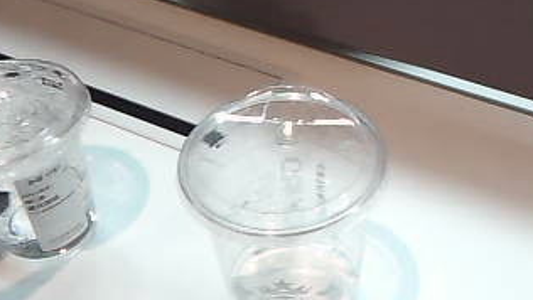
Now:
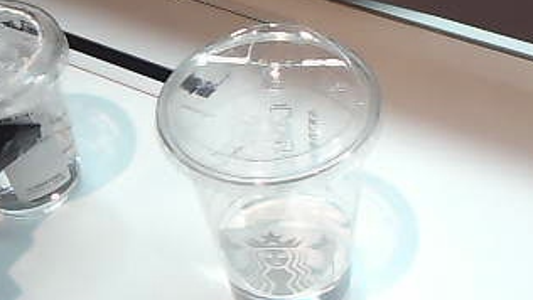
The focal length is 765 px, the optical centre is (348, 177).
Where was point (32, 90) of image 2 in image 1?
[56, 144]
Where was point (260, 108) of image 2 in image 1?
[273, 163]
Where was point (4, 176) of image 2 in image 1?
[29, 228]
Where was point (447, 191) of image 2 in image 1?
[446, 239]
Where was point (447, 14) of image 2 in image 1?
[447, 70]
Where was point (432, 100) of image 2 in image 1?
[432, 151]
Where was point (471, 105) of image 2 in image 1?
[469, 157]
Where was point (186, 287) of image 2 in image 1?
out of view
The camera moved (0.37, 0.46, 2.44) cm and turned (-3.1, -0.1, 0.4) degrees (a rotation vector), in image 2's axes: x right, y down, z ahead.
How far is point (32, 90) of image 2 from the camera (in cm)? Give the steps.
Match in image 1: (56, 144)
Lens distortion: small
Without the rotation = (56, 144) rotated by (3.1, 0.1, -0.4) degrees = (56, 104)
Shift in x = 56 - 32 = 24 px
Pixels from centre = 56 - 348 = -292 px
Depth = (focal length · move right - pixels from centre · move ahead) / shift = (765 · 0.37 - (-292) · 2.44) / 24 = (283.05 - (-712.48)) / 24 = 995.53 / 24 = 41.5 cm
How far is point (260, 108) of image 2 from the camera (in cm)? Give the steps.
Match in image 1: (273, 163)
Lens distortion: small
Without the rotation = (273, 163) rotated by (3.1, 0.1, -0.4) degrees = (274, 122)
Shift in x = 274 - 260 = 14 px
Pixels from centre = 274 - 348 = -74 px
Depth = (focal length · move right - pixels from centre · move ahead) / shift = (765 · 0.37 - (-74) · 2.44) / 14 = (283.05 - (-180.56)) / 14 = 463.61 / 14 = 33.1 cm
